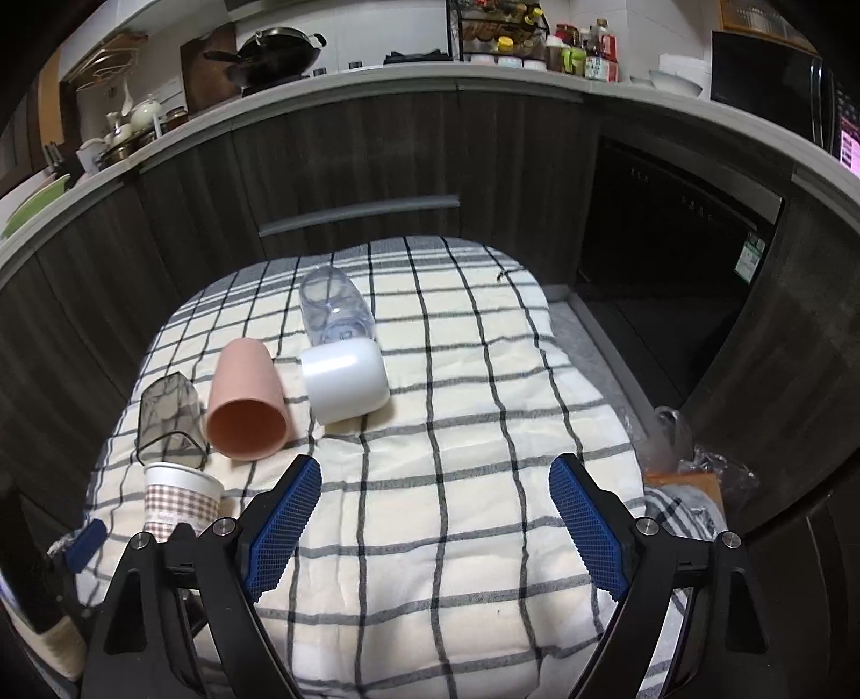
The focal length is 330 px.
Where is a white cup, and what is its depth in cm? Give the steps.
Location: (344, 375)
Edges: (306, 388), (384, 369)
Span in pixels = sqrt((384 - 306)^2 + (388 - 369)^2) = 80 px
True span: about 6.4 cm
Distance = focal length * true span / span in pixels = 330 * 6.4 / 80 = 26.4 cm
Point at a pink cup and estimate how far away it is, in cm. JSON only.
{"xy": [249, 423], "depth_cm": 26.4}
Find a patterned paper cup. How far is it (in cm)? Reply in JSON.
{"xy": [180, 493], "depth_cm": 17.1}
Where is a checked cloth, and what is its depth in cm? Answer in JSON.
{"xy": [437, 573], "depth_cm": 19.4}
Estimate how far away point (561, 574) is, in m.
0.18
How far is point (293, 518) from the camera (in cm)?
8.5
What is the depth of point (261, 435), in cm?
26.4
